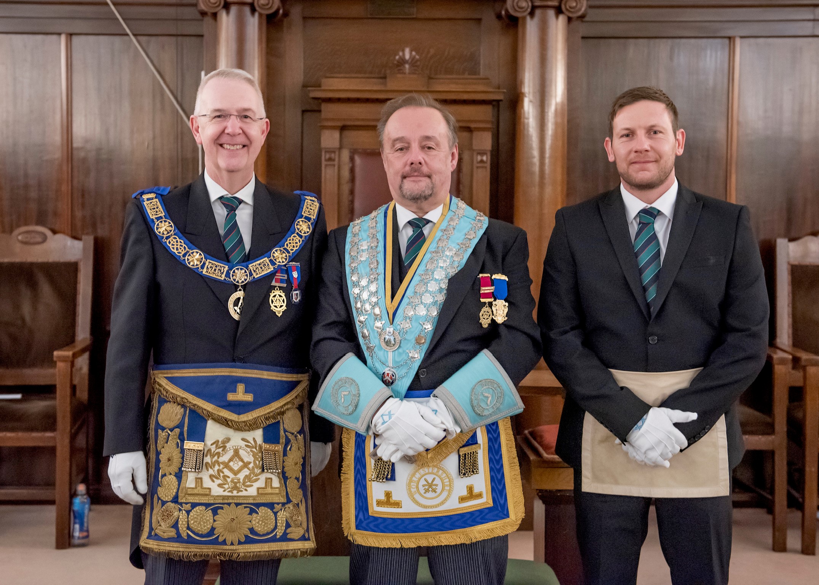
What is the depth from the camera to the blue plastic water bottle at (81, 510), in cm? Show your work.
Opposite edges: (81, 483), (79, 545)
Real size parallel to the image plane ~ 27.8 cm
Size in the image = sqrt((81 - 79)**2 + (545 - 483)**2) = 62 px
Focal length ~ 750 px
Distance = focal length * real size / size in the image = 750 * 27.8 / 62 = 336.3 cm
